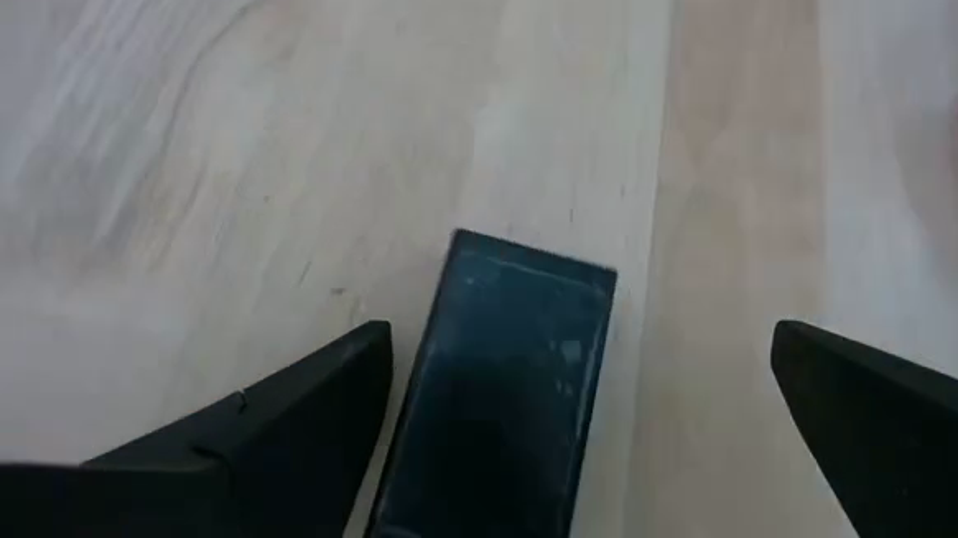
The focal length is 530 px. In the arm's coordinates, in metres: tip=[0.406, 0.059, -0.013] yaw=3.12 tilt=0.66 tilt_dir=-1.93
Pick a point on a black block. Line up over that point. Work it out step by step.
Black block: at (502, 382)
Spot straight below the gripper: (580, 339)
Error right in the picture ≈ -0.021 m
Error up in the picture ≈ -0.008 m
Picture right, in the arm's axes = (cos(yaw), sin(yaw)) = (cos(3.12), sin(3.12)) = (-1.000, 0.022)
Picture up, in the arm's axes = (-sin(yaw), cos(yaw)) = (-0.022, -1.000)
Move = error right * picture right + error up * picture up = -0.021 * (-1.000, 0.022) + (-0.008) * (-0.022, -1.000) = (0.021, 0.008) m
Goal = tip + move = (0.406, 0.059) + (0.021, 0.008) = (0.427, 0.067) m
Distance to move = sqrt(0.021^2 + 0.008^2) = 0.022 m
Lined up already (within 0.02 m)? 0.022 >= 0.02, so no
